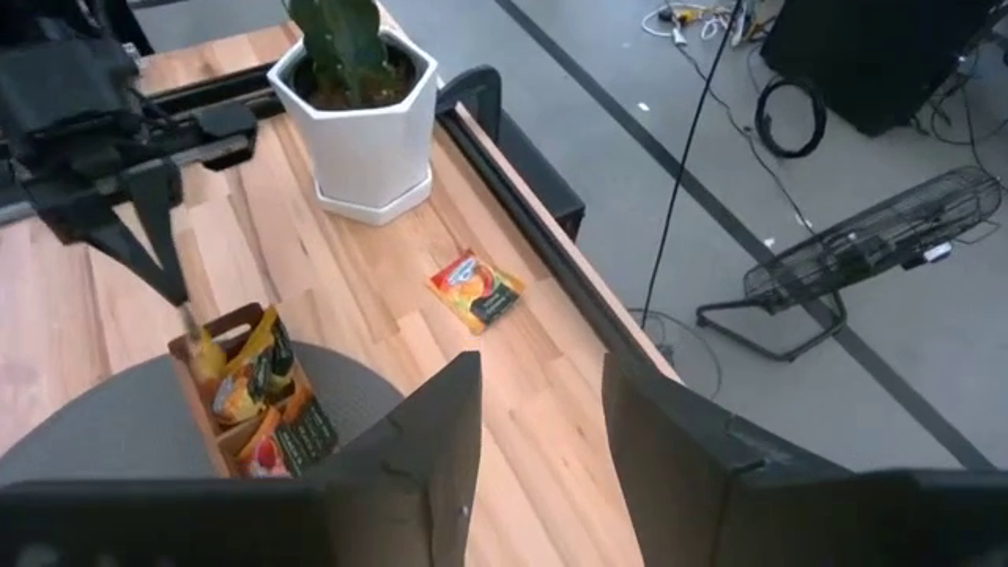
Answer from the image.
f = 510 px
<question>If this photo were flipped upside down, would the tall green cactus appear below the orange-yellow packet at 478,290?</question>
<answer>Yes</answer>
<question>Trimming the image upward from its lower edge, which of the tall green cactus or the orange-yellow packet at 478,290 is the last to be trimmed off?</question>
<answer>The tall green cactus</answer>
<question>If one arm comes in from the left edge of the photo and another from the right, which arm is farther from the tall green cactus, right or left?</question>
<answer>Right</answer>
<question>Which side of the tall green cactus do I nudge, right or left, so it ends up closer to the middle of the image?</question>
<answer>Left</answer>
